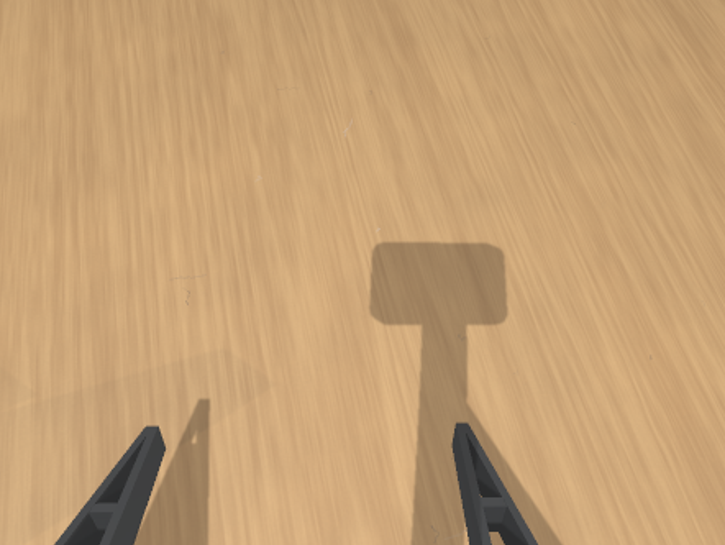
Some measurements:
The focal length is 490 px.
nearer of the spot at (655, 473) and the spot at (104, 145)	spot at (655, 473)
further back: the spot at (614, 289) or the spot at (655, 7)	spot at (655, 7)
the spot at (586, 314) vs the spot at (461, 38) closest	spot at (586, 314)
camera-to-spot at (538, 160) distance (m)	0.21
